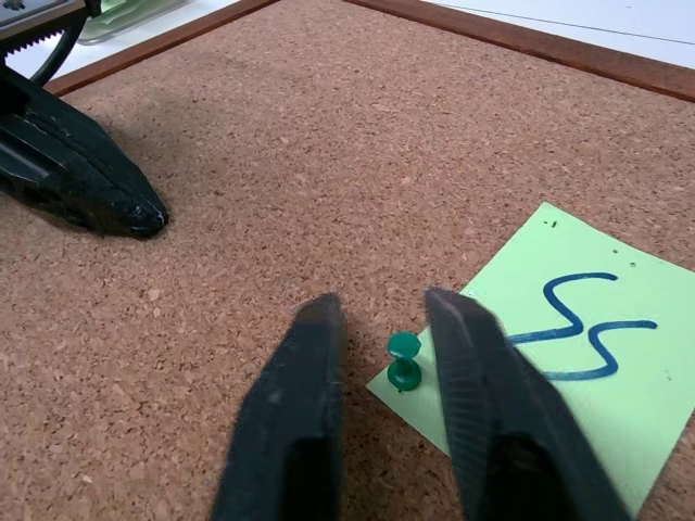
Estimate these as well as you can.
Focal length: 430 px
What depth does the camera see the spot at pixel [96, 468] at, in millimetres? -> Approximately 93 mm.
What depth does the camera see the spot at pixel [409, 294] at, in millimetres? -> Approximately 112 mm.
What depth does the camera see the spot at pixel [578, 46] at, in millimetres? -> Approximately 181 mm.
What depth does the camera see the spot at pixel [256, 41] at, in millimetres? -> Approximately 229 mm.
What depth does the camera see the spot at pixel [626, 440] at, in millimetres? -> Approximately 83 mm.
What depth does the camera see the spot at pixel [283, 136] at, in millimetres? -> Approximately 167 mm.
